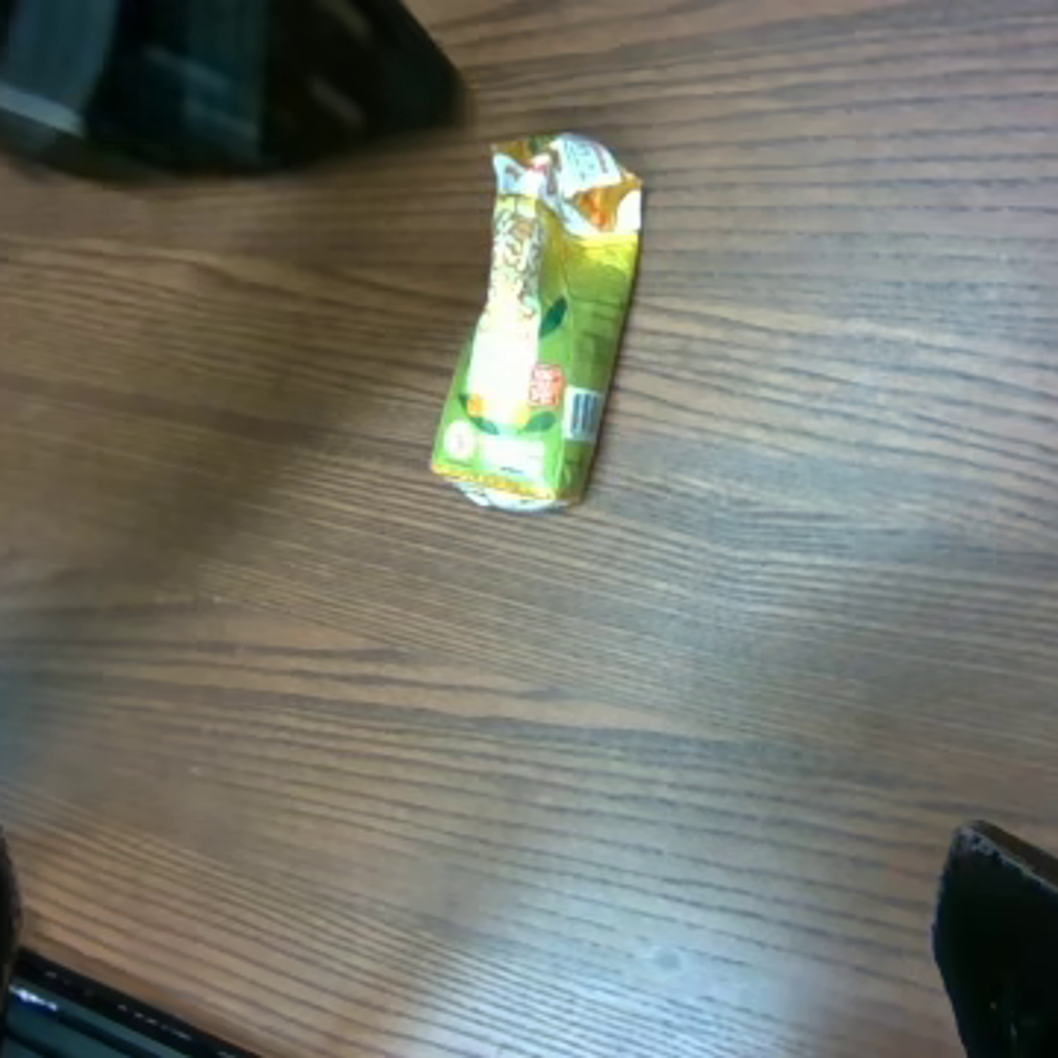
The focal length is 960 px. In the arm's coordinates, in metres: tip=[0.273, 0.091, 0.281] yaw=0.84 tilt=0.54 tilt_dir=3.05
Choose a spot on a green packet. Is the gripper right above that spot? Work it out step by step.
Green packet: at (521, 421)
Going straight down, the gripper lands at: (727, 612)
Error right in the image ≈ -0.070 m
Error up in the image ≈ 0.071 m
Image right, in the arm's axes = (cos(yaw), sin(yaw)) = (cos(0.84), sin(0.84)) = (0.667, 0.745)
Image up, in the arm's axes = (-sin(yaw), cos(yaw)) = (-0.745, 0.667)
Move = error right × image right + error up × image up = -0.070 × (0.667, 0.745) + 0.071 × (-0.745, 0.667) = (-0.100, -0.005) m
Target = tip + move = (0.273, 0.091) + (-0.100, -0.005) = (0.173, 0.086) m
Distance to move = √((-0.100)² + (-0.005)²) = 0.100 m
Lined up (within 0.02 m)? 0.100 ≥ 0.02, so no
